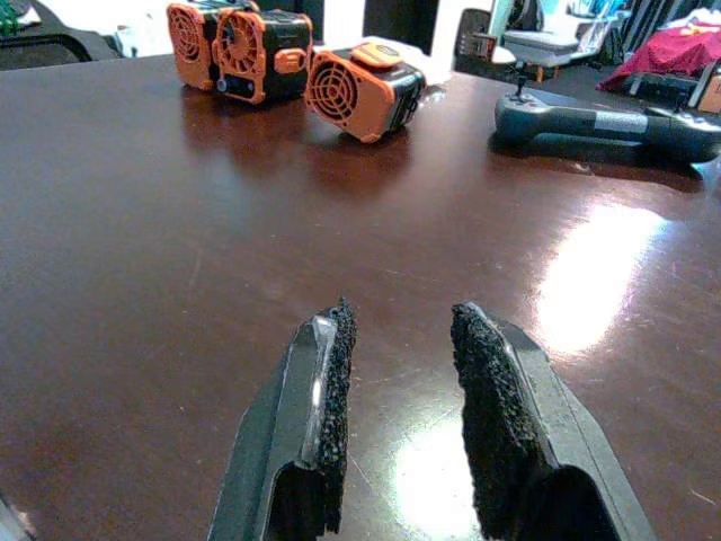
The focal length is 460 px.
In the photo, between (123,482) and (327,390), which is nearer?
(327,390)

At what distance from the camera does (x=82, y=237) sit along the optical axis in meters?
0.244

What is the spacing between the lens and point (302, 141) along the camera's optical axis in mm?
385

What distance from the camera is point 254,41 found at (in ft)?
1.304

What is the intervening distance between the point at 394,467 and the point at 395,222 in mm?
171

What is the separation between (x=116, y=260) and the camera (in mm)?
230

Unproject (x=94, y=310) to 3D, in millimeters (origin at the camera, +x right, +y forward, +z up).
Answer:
(-116, 198, -20)

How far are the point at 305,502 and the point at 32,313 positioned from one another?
18.0 cm

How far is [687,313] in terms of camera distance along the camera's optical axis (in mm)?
232

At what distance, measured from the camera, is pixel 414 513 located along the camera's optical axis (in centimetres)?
13.2

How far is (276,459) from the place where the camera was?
0.066m

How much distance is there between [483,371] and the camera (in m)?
0.085

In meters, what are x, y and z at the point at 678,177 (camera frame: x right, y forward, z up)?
(0.283, 0.405, 0.078)

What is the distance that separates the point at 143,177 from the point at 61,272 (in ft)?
0.359

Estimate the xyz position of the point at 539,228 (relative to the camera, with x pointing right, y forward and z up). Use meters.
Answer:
(0.116, 0.298, 0.024)

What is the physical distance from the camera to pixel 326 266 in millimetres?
241

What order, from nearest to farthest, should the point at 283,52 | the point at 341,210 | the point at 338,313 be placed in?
the point at 338,313
the point at 341,210
the point at 283,52

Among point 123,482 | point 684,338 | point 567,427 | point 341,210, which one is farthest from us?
point 341,210

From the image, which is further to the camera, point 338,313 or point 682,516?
point 682,516

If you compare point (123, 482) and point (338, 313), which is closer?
point (338, 313)

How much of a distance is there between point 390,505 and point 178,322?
117 millimetres

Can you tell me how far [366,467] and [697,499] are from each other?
0.104 meters
